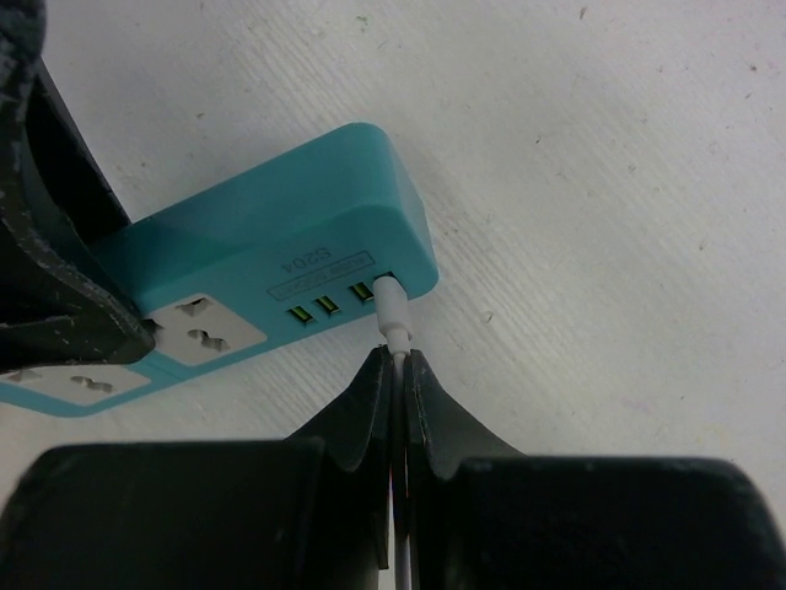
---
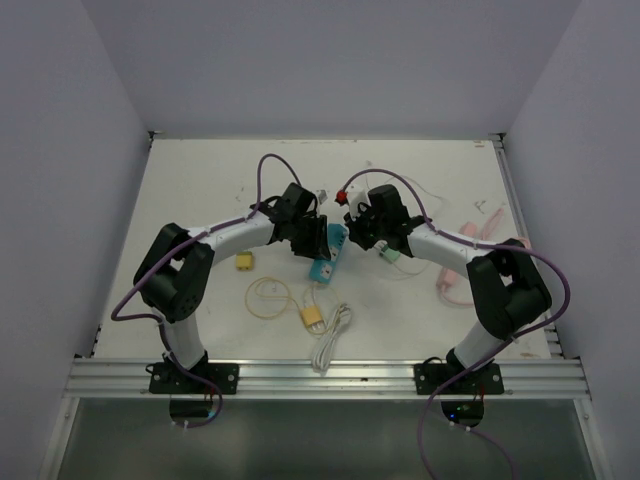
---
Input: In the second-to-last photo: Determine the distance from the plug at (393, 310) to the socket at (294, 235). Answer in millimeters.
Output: 35 mm.
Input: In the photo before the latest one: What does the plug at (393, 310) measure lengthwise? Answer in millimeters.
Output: 24 mm.
